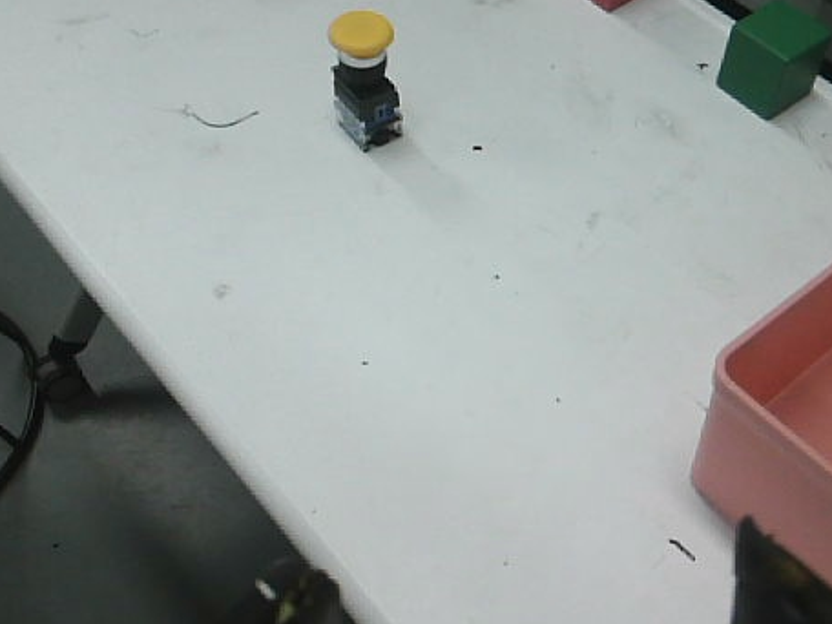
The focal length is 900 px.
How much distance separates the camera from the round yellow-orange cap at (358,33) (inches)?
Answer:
Its depth is about 20.4 inches.
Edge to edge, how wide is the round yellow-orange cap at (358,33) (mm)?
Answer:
The round yellow-orange cap at (358,33): about 36 millimeters.
